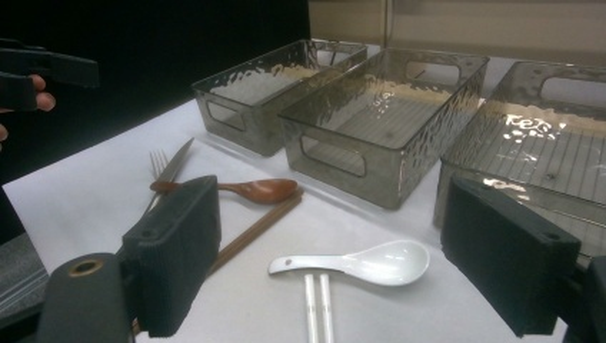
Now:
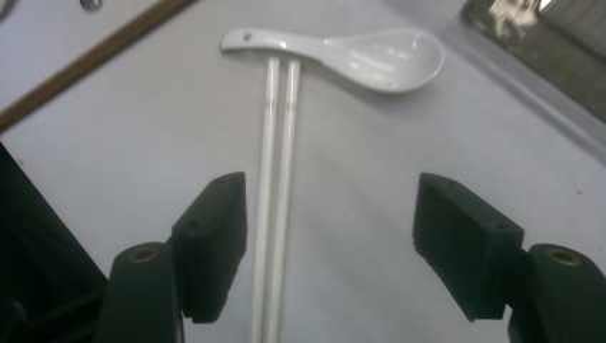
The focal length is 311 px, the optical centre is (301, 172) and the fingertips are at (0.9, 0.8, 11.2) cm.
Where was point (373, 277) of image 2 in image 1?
out of view
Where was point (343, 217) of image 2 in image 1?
out of view
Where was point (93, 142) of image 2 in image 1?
out of view
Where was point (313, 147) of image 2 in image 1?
[350, 339]
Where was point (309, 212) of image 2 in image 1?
out of view
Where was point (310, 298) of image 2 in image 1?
out of view
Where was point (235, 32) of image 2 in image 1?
[278, 260]
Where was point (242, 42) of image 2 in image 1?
[284, 266]
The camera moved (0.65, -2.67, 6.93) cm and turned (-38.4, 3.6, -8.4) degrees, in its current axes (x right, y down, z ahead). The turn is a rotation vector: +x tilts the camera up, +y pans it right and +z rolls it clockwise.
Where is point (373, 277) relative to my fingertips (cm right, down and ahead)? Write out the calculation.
Same point in image 1: out of view, so can't triangulate
Depth by eye ~ 16.5 cm
Right of the camera = (x - centre x) * depth / focal length = (373 - 301) * 16.5 / 311 = 3.8 cm
Down from the camera = (y - centre y) * depth / focal length = (277 - 172) * 16.5 / 311 = 5.6 cm
From the fingertips = (right, down, depth) - fingertips = (3.8, 5.6, 16.5) - (0.9, 0.8, 11.2) = (2.9, 4.8, 5.3) cm
Between the fingers? no
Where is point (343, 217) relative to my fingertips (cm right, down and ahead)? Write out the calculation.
Same point in image 1: out of view, so can't triangulate
Depth by eye ~ 17.3 cm
Right of the camera = (x - centre x) * depth / focal length = (343 - 301) * 17.3 / 311 = 2.3 cm
Down from the camera = (y - centre y) * depth / focal length = (217 - 172) * 17.3 / 311 = 2.5 cm
From the fingertips = (right, down, depth) - fingertips = (2.3, 2.5, 17.3) - (0.9, 0.8, 11.2) = (1.4, 1.7, 6.1) cm
Between the fingers? no
